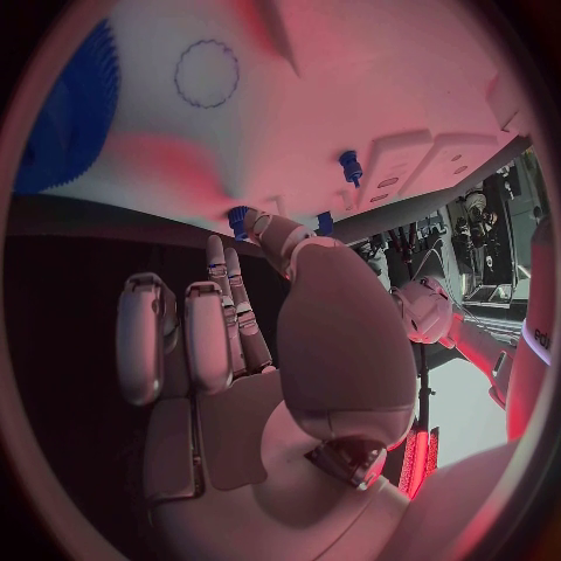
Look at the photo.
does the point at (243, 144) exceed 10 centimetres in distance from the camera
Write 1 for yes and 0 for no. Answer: 0
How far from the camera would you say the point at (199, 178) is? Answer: 8.4 centimetres.
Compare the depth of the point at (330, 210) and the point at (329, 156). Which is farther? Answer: The point at (330, 210).
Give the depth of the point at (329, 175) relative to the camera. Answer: 12.2 centimetres.
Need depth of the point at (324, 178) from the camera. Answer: 12.3 centimetres.
